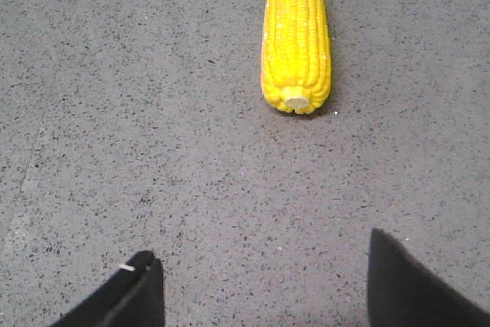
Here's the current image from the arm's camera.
How much space is there between your fingertips and the corn at pixel 296,45?
0.24 m

